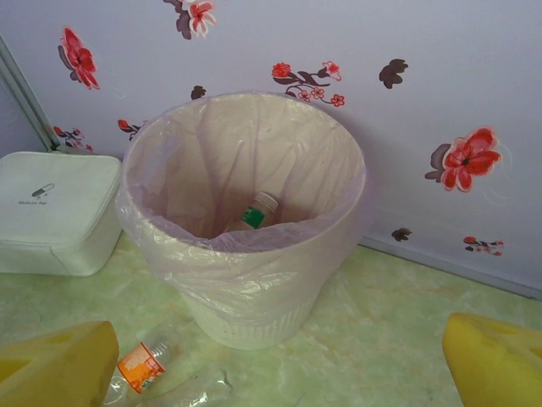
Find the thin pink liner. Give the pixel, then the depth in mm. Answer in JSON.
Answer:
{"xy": [169, 229], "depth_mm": 288}

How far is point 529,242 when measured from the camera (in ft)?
1.803

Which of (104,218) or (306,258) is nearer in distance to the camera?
(306,258)

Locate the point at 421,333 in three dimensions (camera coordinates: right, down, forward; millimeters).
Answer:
(243, 212, 536)

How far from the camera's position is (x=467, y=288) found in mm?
593

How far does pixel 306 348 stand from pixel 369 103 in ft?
1.277

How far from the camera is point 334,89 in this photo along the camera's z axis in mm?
496

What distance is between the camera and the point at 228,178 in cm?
53.8

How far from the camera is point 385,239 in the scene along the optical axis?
0.668m

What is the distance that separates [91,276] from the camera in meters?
0.587

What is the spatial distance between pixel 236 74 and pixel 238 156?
141mm

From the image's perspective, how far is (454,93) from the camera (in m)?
0.438

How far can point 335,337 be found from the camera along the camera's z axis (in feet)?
1.736

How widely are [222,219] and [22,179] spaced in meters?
0.393

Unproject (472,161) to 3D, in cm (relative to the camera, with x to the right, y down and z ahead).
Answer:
(30.0, -6.4, 49.1)

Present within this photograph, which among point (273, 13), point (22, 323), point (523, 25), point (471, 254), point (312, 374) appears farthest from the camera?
point (471, 254)

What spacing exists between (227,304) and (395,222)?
1.402 ft

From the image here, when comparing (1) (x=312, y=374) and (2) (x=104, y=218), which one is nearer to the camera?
(1) (x=312, y=374)
